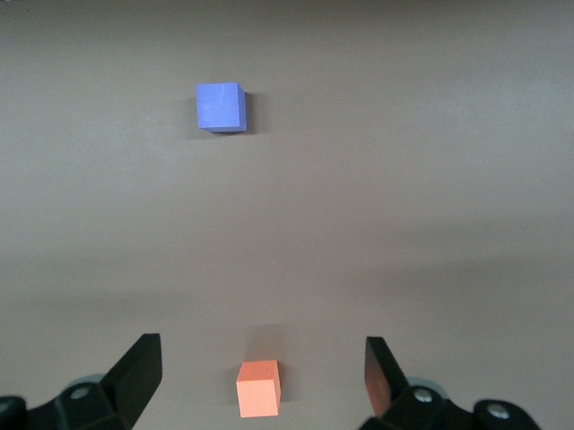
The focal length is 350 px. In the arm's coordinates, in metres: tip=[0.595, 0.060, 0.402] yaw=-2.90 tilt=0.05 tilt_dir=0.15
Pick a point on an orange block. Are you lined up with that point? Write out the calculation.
Orange block: at (257, 380)
Where the gripper would land: (292, 225)
Gap right in the picture ≈ -0.058 m
Gap up in the picture ≈ -0.240 m
Picture right, in the arm's axes = (cos(yaw), sin(yaw)) = (cos(-2.90), sin(-2.90)) = (-0.971, -0.239)
Picture up, in the arm's axes = (-sin(yaw), cos(yaw)) = (0.239, -0.971)
Move = gap right × picture right + gap up × picture up = -0.058 × (-0.971, -0.239) + (-0.240) × (0.239, -0.971) = (-0.001, 0.247) m
Target = tip + move = (0.595, 0.060) + (-0.001, 0.247) = (0.594, 0.307) m
Length of the move = √((-0.001)² + 0.247²) = 0.247 m
Lined up (within 0.02 m)? 0.247 ≥ 0.02, so no
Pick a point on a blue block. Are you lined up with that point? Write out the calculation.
Blue block: at (220, 100)
Where the gripper would land: (292, 225)
Gap right in the picture ≈ -0.096 m
Gap up in the picture ≈ 0.185 m
Picture right, in the arm's axes = (cos(yaw), sin(yaw)) = (cos(-2.90), sin(-2.90)) = (-0.971, -0.239)
Picture up, in the arm's axes = (-sin(yaw), cos(yaw)) = (0.239, -0.971)
Move = gap right × picture right + gap up × picture up = -0.096 × (-0.971, -0.239) + 0.185 × (0.239, -0.971) = (0.137, -0.157) m
Target = tip + move = (0.595, 0.060) + (0.137, -0.157) = (0.732, -0.097) m
Length of the move = √(0.137² + (-0.157)²) = 0.208 m
Lined up (within 0.02 m)? 0.208 ≥ 0.02, so no
